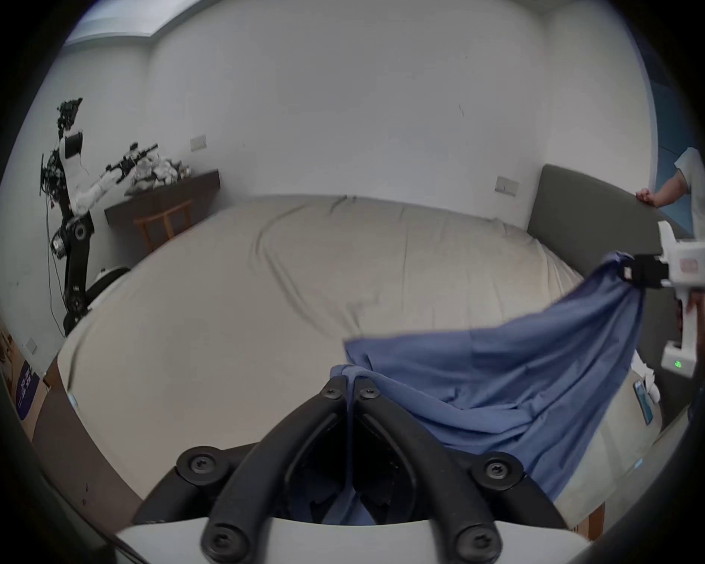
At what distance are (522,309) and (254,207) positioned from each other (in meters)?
1.298

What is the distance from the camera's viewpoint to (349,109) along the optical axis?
0.956m

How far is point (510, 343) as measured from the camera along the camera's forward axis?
0.991 ft

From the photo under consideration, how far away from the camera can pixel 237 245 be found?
0.701m

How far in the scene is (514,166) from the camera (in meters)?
0.958

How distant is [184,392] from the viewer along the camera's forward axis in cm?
26.3

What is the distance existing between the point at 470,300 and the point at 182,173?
5.989 ft

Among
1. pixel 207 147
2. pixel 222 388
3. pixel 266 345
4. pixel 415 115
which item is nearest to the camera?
pixel 222 388

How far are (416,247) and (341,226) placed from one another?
0.319 metres

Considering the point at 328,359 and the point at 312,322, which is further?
the point at 312,322

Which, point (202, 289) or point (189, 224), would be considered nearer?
point (202, 289)

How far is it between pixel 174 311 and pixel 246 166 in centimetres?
120.7

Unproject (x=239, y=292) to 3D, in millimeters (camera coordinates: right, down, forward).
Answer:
(-286, 27, 490)

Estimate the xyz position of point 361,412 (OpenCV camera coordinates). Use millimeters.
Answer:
(4, 53, 76)

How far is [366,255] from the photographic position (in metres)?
0.662

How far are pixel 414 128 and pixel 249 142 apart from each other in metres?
1.042

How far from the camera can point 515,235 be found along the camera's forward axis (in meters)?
0.987

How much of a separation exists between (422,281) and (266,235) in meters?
0.586

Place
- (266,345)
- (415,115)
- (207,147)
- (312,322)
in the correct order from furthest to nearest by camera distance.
1. (207,147)
2. (415,115)
3. (312,322)
4. (266,345)

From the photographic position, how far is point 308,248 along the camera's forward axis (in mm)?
689

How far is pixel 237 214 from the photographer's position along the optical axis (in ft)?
3.258

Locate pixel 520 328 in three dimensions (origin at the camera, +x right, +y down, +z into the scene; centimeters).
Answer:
(32.2, 8.7, 31.7)

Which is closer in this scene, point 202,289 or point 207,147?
point 202,289
